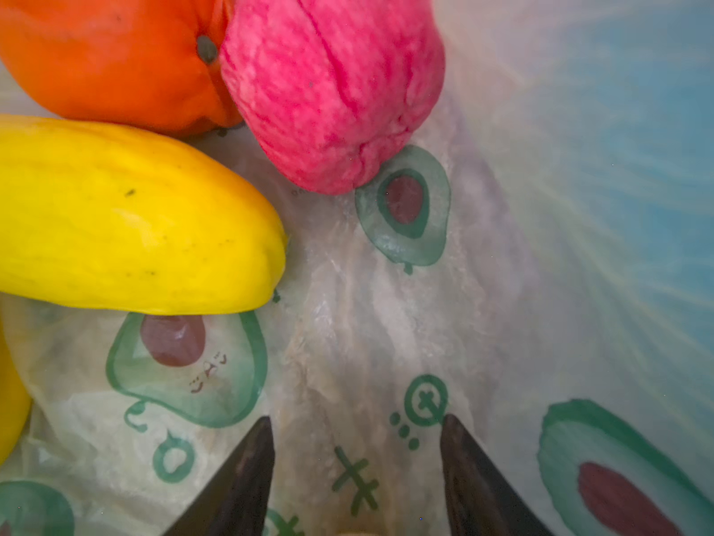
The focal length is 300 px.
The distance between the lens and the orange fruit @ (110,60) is 0.084 m.
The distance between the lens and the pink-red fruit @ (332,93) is 0.074 m.
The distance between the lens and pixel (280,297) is 0.121 m.
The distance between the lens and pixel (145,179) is 0.081 m.
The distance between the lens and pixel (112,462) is 0.113 m.
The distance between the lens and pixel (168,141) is 0.091 m.
